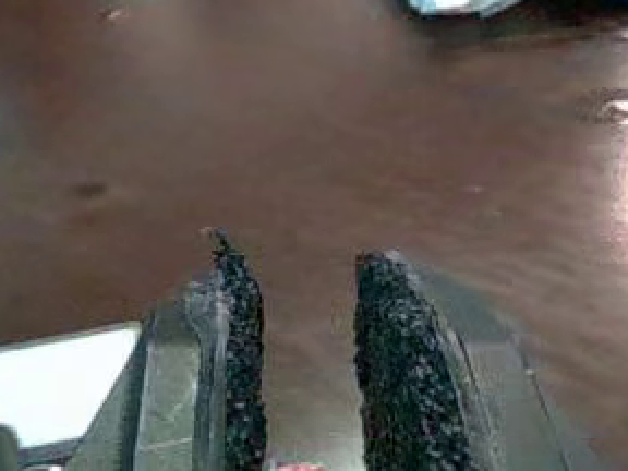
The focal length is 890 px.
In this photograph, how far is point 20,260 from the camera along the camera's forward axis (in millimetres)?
381

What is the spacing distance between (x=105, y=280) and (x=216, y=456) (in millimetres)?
301

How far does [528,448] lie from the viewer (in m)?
0.080

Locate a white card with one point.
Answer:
(42, 387)

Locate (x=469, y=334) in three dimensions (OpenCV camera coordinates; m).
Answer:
(0.015, 0.010, 0.092)

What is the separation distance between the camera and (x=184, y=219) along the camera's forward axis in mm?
398

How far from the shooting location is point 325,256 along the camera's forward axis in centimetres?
37.0

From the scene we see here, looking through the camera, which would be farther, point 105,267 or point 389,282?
point 105,267

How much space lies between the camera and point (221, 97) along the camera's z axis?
487 millimetres

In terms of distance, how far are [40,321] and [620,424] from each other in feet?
0.703

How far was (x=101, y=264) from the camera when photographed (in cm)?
37.4

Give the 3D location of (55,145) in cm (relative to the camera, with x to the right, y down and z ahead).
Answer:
(-13.8, -4.9, 45.9)

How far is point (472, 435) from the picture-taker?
0.080m

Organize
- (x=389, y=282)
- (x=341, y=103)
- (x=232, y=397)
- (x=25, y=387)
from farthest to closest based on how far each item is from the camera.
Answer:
1. (x=341, y=103)
2. (x=25, y=387)
3. (x=389, y=282)
4. (x=232, y=397)

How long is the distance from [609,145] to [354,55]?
0.161 metres

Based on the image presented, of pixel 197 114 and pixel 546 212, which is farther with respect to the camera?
pixel 197 114

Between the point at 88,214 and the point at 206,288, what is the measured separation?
1.073 ft

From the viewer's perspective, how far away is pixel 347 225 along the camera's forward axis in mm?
385
